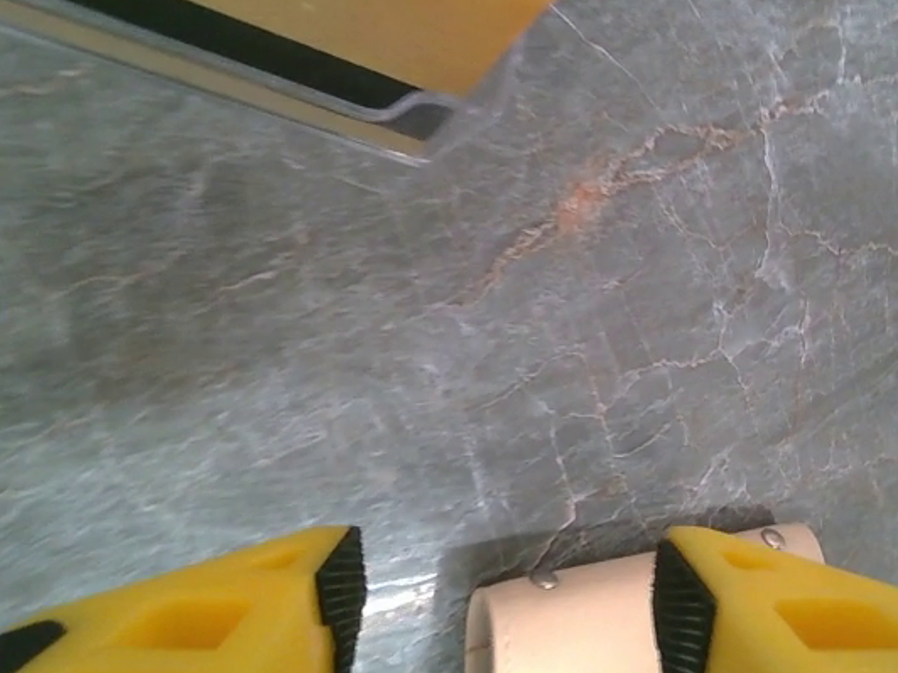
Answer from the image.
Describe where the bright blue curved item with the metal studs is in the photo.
The curved item with metal studs is pale pinkish-beige rather than bright blue, and it is at the bottom of the photo, right of centre.
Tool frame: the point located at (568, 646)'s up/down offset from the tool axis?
Down: 6.1 centimetres.
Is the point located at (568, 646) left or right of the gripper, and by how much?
Right: 1.4 centimetres.
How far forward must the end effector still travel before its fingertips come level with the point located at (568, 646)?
3.2 centimetres.
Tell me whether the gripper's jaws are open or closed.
The gripper's jaws are open, with a gap between them.
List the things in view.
There are two yellow gripper fingers with black ridged tips, a pale pinkish-beige curved item with metal studs, an orange-yellow object with a clear edge, and a grey veined surface.
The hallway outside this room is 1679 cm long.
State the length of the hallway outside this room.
1679 cm
